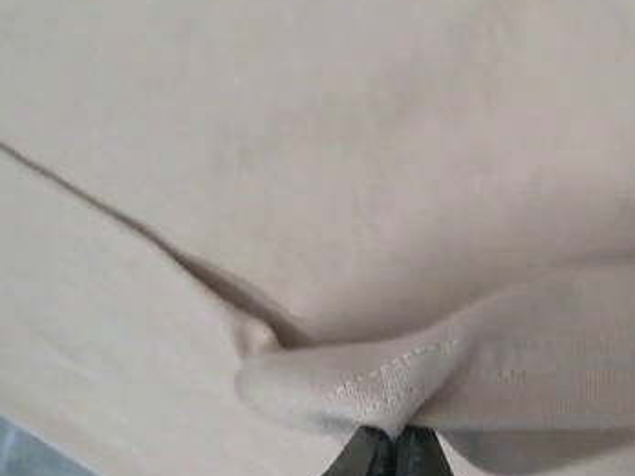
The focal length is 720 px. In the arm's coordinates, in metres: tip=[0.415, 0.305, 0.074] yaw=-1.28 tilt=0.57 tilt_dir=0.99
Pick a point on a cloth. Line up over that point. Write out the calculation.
Cloth: at (606, 193)
Spot straight below the gripper: (426, 393)
Offset right in the picture ≈ 0.028 m
Offset up in the picture ≈ 0.039 m
Picture right, in the arm's axes = (cos(yaw), sin(yaw)) = (cos(-1.28), sin(-1.28)) = (0.287, -0.958)
Picture up, in the arm's axes = (-sin(yaw), cos(yaw)) = (0.958, 0.287)
Move = offset right × picture right + offset up × picture up = 0.028 × (0.287, -0.958) + 0.039 × (0.958, 0.287) = (0.045, -0.016) m
New position = tip + move = (0.415, 0.305) + (0.045, -0.016) = (0.460, 0.289) m
Length of the move = √(0.045² + (-0.016)²) = 0.048 m
Lined up before the move (within 0.02 m)? 0.048 ≥ 0.02, so no
